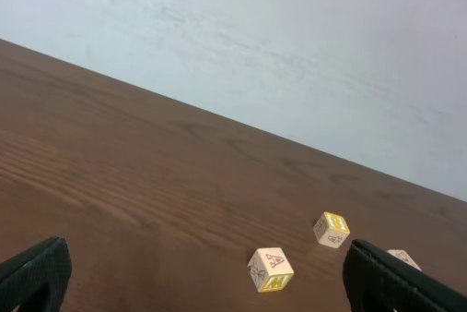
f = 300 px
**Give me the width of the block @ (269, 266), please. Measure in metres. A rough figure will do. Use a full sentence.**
The span of the block @ (269, 266) from edge to edge is 0.04 metres.

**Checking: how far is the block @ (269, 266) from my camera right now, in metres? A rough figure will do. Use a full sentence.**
The z-distance from the camera to the block @ (269, 266) is 0.29 metres.

